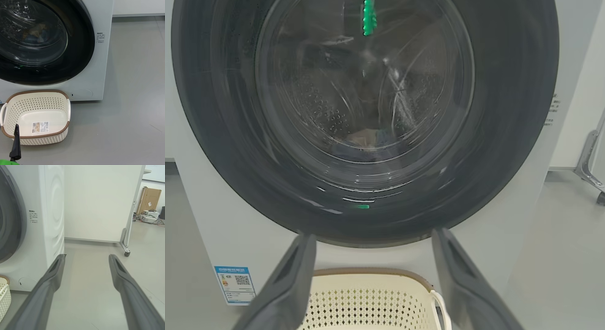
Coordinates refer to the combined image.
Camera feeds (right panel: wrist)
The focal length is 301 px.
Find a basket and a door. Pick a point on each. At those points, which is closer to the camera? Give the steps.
Basket: pixel (367, 312), depth ≈ 57.2 cm
Door: pixel (220, 123), depth ≈ 39.6 cm
Compare the depths: 39.6 < 57.2
Closer: door
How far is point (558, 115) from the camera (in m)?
0.415
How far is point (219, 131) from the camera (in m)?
0.400
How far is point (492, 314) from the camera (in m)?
0.072
